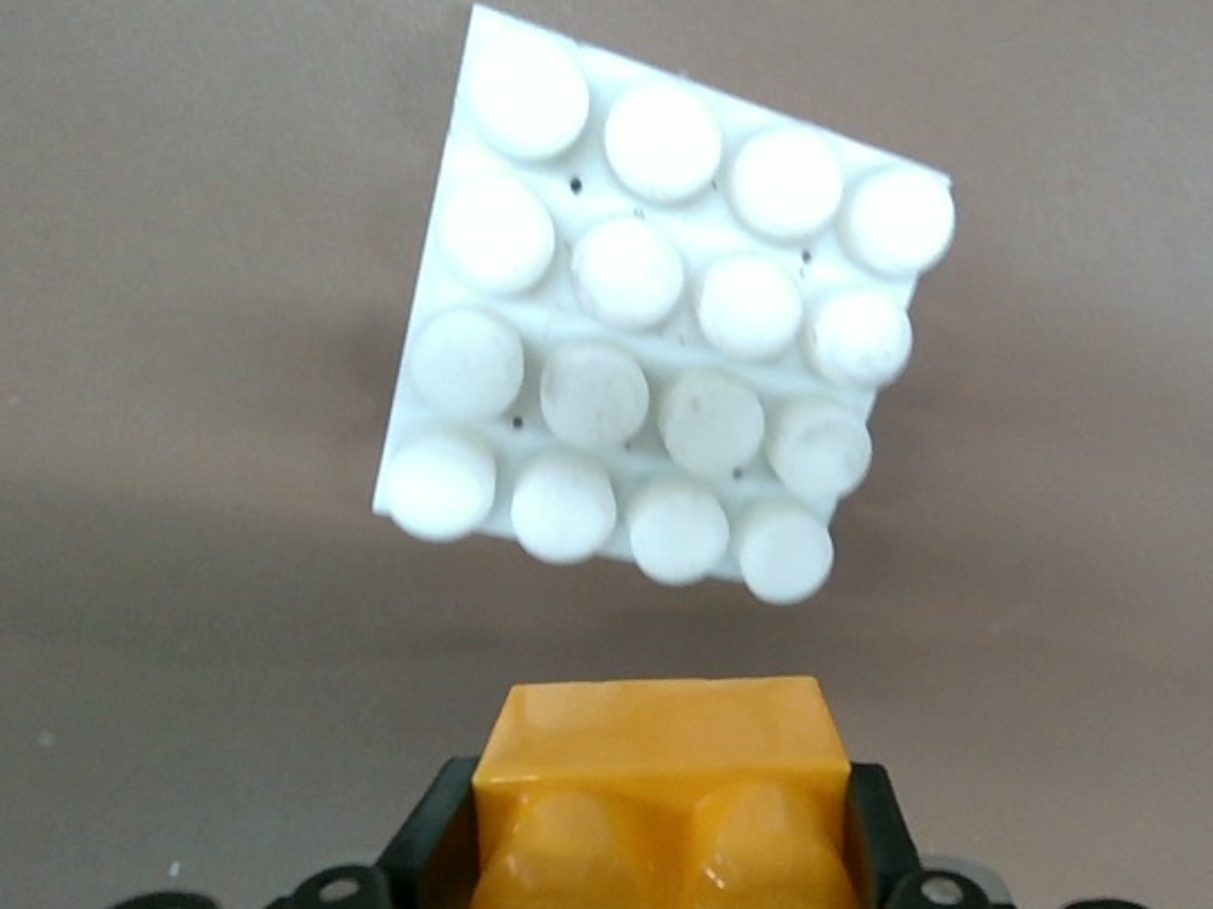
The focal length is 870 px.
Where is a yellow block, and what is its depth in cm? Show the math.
Pixel: (641, 805)
Opposite edges: (480, 840), (842, 832)
Apparent size = sqrt((842 - 480)^2 + (840 - 832)^2) = 362 px
True size ≈ 5.9 cm
Depth = focal length * true size / apparent size = 870 * 5.9 / 362 = 14.2 cm
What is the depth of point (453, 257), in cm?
19.4
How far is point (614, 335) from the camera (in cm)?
21.9
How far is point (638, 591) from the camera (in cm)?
26.1
